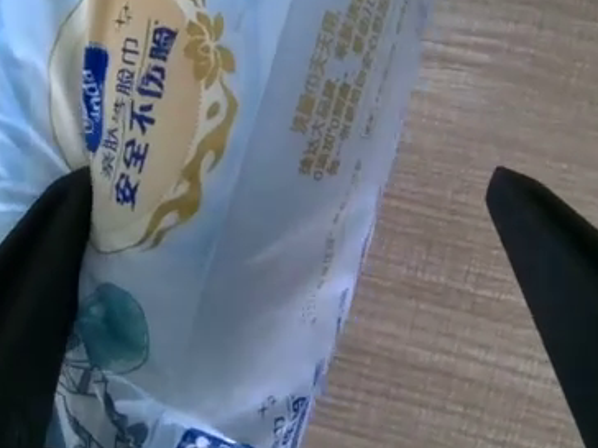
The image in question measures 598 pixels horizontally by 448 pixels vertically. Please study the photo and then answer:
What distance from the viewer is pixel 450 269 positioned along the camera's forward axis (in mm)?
196

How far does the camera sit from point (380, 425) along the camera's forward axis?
201mm

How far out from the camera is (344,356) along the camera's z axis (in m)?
0.199

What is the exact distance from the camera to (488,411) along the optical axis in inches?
7.82

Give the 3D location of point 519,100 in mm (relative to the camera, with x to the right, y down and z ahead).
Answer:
(76, -43, 192)

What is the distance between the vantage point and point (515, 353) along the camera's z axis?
197 mm

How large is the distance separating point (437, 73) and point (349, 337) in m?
0.099

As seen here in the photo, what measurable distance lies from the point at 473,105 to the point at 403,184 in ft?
0.119

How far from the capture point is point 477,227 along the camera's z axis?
195mm

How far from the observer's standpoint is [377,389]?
7.87 inches

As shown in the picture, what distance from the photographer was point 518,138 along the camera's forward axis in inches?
7.60

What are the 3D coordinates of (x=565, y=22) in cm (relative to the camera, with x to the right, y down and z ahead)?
(9.0, -6.9, 19.0)

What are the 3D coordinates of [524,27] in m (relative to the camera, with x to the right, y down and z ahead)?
(0.077, -0.068, 0.190)

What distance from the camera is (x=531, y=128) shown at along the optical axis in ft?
0.632

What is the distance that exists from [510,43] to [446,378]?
0.119m
